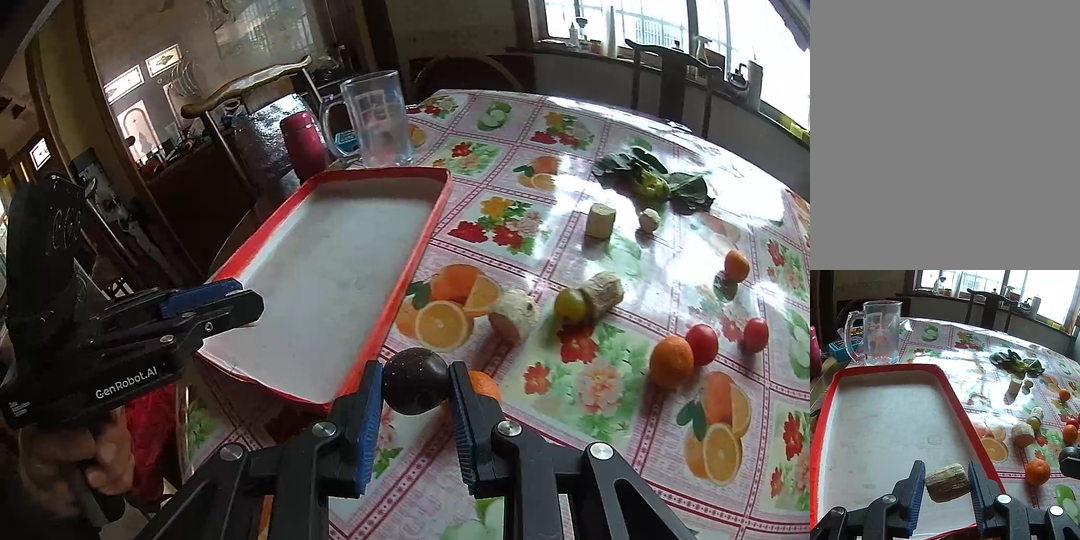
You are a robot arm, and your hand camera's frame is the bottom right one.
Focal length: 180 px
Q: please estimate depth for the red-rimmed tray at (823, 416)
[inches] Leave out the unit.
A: 8.2
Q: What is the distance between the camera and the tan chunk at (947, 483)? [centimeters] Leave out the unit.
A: 10.9
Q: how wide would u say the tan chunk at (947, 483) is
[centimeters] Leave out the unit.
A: 2.8
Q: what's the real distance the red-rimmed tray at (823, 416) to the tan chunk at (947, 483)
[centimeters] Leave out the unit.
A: 20.7
